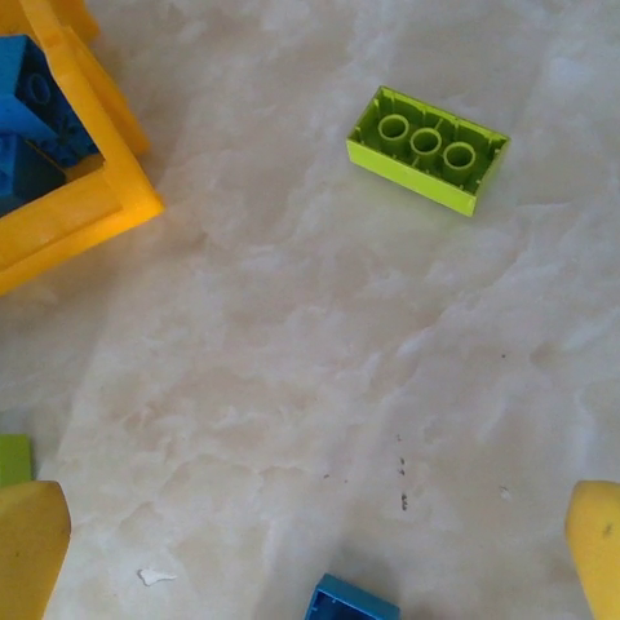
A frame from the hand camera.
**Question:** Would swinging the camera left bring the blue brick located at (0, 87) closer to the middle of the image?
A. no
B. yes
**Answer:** B.

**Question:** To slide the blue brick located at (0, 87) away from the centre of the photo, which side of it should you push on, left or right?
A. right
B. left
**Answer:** A.

